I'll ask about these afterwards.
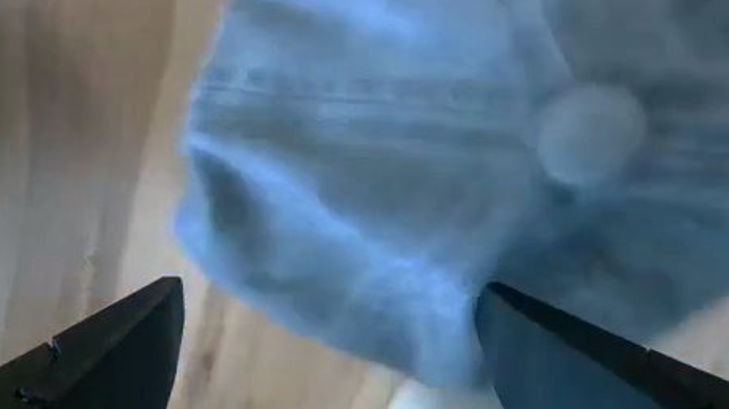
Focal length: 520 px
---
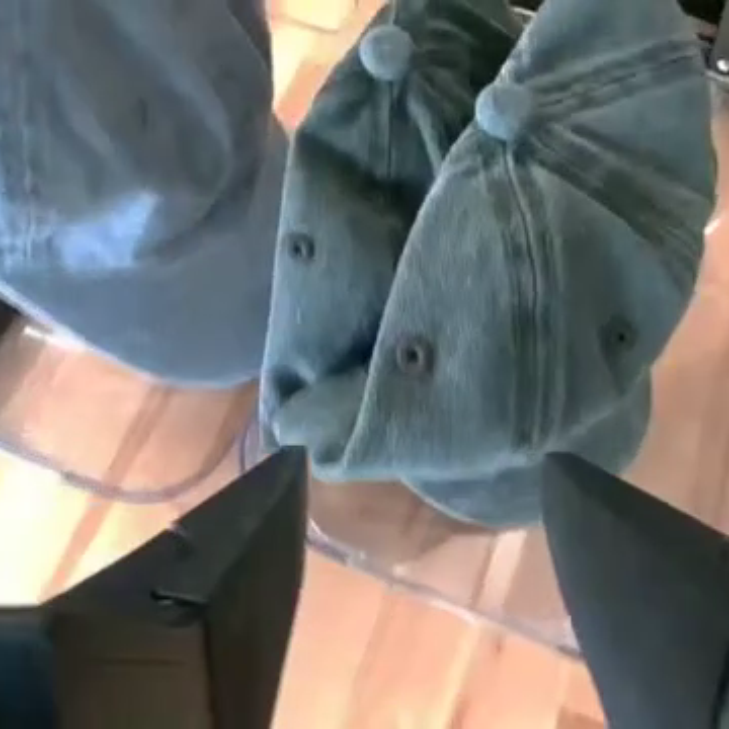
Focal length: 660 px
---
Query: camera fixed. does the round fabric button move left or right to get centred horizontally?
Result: left
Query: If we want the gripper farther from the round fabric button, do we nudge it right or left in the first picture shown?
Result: left
